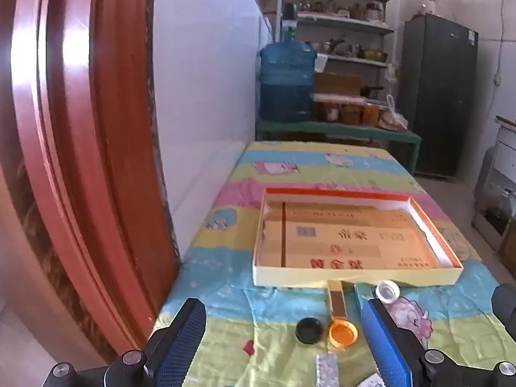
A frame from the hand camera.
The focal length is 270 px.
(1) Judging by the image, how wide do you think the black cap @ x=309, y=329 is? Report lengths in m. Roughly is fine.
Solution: ~0.03m.
